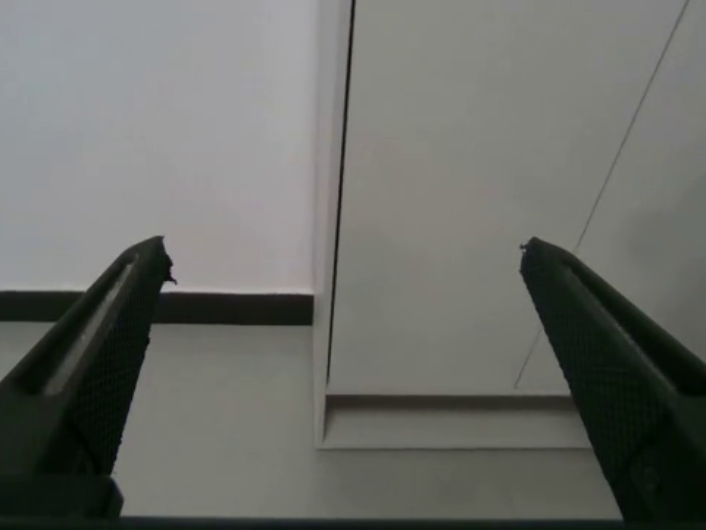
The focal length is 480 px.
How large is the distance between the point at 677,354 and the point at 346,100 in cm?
27.9

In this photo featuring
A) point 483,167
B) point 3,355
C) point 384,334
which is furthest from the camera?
point 3,355

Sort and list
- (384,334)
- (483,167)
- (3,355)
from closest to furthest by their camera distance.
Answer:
(483,167), (384,334), (3,355)

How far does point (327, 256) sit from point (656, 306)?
1.057ft

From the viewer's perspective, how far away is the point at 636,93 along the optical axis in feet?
1.149

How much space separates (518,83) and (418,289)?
186 millimetres

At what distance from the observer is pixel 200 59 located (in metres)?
0.513

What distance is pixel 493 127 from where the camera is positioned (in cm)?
35.3

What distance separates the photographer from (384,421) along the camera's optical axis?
2.009 feet

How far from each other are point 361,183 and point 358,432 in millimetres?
360

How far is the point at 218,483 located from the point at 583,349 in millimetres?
545

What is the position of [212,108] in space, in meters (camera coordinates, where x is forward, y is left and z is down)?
(0.543, 0.165, -0.183)

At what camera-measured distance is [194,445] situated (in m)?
0.580

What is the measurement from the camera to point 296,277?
0.695m

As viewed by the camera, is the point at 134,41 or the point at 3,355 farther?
the point at 3,355

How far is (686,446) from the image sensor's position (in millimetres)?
78

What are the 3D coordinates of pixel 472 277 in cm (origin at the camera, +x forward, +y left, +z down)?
(43.8, -10.5, 1.1)

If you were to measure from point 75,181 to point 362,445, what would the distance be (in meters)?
0.492

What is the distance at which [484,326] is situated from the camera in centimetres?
47.9

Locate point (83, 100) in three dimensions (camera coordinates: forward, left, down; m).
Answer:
(0.521, 0.312, -0.190)

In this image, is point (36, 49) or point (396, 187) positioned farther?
point (36, 49)

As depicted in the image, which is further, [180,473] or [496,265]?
[180,473]

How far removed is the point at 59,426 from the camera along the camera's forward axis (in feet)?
0.227
